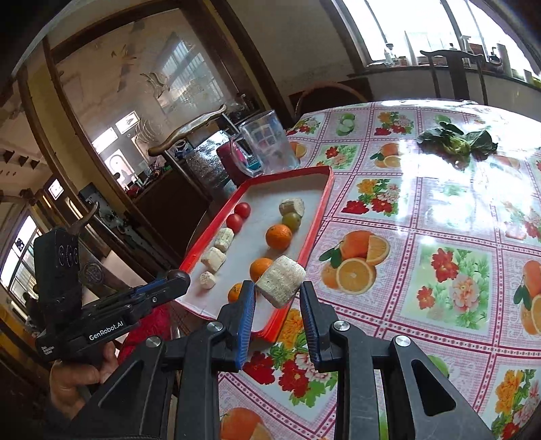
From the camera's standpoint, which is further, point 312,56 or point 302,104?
point 302,104

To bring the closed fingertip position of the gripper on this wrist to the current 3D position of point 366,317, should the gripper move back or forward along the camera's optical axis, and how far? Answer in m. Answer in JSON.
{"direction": "forward", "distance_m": 0.045}

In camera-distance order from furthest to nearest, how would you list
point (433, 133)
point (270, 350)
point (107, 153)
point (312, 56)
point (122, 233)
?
point (312, 56) > point (107, 153) > point (122, 233) > point (433, 133) > point (270, 350)

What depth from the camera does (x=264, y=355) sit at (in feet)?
0.624

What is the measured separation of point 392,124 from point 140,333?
3.168 ft

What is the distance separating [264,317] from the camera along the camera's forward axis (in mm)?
223

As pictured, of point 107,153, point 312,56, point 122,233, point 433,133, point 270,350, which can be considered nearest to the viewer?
point 270,350

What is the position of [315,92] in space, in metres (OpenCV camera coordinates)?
(0.353, -1.234, 1.504)

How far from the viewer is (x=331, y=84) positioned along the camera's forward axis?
136.9cm

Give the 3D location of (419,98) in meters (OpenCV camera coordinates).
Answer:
(1.024, -0.955, 0.975)

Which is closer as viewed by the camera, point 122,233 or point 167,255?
point 122,233

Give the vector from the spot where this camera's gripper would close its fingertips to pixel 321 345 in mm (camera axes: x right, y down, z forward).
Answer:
(17, 8, -57)

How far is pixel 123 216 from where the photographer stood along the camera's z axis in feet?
3.399

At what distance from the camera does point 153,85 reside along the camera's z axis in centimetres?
98.6

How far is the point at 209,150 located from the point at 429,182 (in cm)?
76.8

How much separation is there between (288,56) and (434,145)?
1.706 m

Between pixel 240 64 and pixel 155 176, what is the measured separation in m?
1.103

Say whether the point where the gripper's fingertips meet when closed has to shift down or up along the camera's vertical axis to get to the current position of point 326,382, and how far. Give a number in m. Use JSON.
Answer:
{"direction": "down", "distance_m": 0.095}

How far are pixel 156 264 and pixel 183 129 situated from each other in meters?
0.863

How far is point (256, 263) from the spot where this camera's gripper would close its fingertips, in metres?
0.124

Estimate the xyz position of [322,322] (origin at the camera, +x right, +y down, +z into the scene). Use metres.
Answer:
(0.020, 0.038, 0.083)

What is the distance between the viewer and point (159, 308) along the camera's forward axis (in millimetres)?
623

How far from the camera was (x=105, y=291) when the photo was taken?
57.4 centimetres

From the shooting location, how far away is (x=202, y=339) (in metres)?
0.069

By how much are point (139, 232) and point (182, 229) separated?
0.968ft

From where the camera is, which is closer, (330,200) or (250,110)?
(330,200)

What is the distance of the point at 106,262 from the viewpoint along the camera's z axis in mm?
2905
